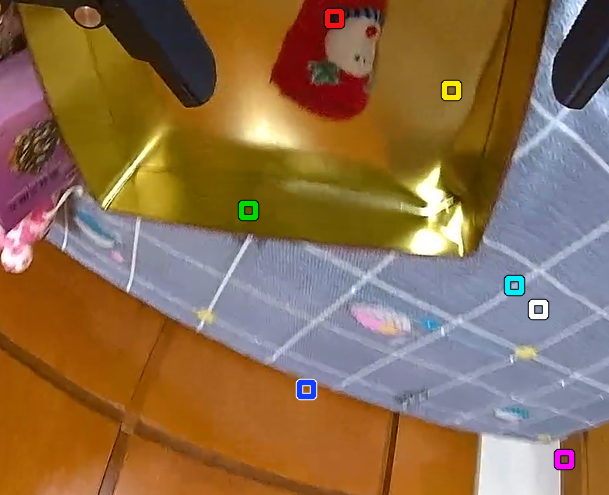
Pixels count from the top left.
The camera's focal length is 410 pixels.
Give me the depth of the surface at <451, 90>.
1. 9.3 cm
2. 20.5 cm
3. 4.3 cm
2.
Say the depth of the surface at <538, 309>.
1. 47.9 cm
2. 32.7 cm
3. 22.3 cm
2.
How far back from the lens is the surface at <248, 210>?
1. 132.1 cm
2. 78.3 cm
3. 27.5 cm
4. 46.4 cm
3.
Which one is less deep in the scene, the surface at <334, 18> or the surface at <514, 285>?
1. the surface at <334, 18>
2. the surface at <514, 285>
1.
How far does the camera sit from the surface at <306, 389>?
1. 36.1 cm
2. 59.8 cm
2.
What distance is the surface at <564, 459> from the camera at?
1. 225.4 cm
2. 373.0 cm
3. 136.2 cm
3.
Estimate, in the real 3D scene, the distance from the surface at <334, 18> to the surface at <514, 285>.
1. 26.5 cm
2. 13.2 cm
1.
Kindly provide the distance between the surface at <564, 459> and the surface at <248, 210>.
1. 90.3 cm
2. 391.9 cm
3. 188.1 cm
3.
